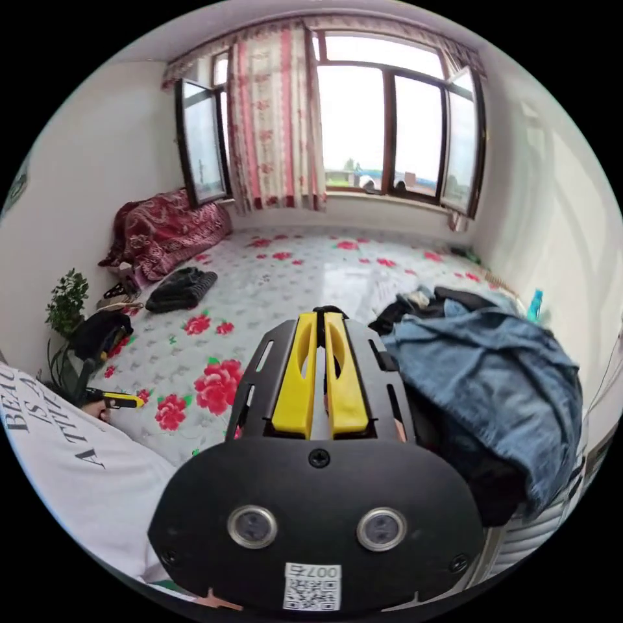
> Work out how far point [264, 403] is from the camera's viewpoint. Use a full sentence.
The distance between the lens and point [264, 403] is 2.6 inches.
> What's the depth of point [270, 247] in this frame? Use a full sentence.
Point [270, 247] is at a depth of 58.9 inches.
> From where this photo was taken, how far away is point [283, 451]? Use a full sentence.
Point [283, 451] is at a depth of 1.8 inches.
